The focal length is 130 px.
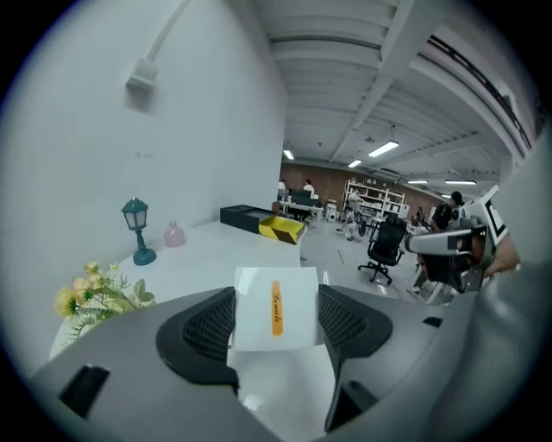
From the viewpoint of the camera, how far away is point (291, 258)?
45.2cm

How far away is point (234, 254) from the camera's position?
429mm

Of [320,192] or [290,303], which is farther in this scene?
[320,192]

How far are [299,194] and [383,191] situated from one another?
3.83 metres

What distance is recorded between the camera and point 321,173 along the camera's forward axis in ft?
16.78

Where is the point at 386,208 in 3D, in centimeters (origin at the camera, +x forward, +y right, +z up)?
(469.4, 486.4, 63.4)

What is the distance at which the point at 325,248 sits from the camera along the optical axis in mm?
2961

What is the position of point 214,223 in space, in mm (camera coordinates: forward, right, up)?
(677, -341, -2)

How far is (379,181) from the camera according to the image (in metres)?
4.62

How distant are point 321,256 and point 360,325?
9.043 ft

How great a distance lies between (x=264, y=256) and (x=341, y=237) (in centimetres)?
387.3

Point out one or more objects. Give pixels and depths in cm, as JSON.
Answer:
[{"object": "white packet", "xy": [276, 298], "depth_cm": 8.5}]

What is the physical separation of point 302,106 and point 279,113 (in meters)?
1.07

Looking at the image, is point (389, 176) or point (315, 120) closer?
point (315, 120)

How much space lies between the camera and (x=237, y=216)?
2.109 feet

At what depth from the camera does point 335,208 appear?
5.43m

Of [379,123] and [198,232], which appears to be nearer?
[198,232]

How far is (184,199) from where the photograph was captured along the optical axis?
1.666 ft
